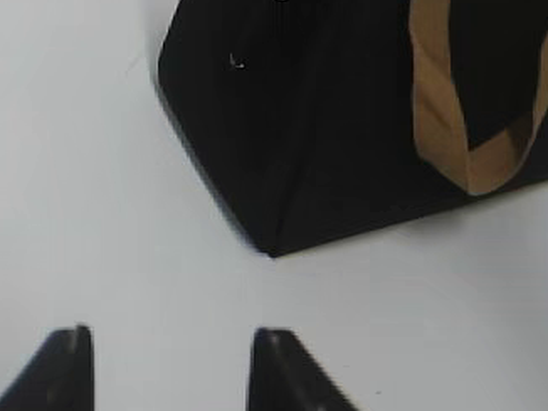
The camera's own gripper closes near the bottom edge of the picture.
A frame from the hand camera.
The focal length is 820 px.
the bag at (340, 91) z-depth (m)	0.363
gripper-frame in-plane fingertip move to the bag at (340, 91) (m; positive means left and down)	(-0.076, 0.023)
